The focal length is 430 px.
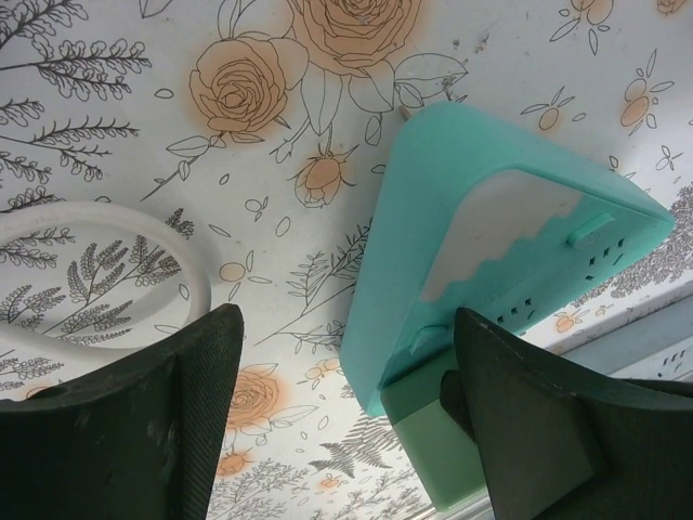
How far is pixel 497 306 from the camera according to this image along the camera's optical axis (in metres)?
0.149

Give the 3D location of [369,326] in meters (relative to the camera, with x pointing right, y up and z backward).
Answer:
(0.010, -0.024, -0.158)

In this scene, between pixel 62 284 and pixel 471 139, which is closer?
pixel 471 139

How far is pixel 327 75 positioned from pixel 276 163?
0.102ft

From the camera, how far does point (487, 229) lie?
0.110m

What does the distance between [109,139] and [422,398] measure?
129mm

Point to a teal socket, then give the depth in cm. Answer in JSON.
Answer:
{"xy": [476, 250], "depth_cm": 11.7}

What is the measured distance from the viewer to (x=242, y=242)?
0.494 ft

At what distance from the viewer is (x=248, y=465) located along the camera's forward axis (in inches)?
9.43

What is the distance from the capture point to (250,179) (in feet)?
0.451

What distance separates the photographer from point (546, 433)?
3.06 inches

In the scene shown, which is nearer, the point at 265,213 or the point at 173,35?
the point at 173,35

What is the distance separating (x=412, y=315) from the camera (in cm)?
13.1

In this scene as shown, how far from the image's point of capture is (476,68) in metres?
0.139

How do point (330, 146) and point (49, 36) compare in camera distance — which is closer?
point (49, 36)

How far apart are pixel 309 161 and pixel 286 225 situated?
0.083 ft

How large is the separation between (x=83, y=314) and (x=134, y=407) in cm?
8.9

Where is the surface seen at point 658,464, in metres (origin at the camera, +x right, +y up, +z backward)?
(0.040, -0.026, -0.053)
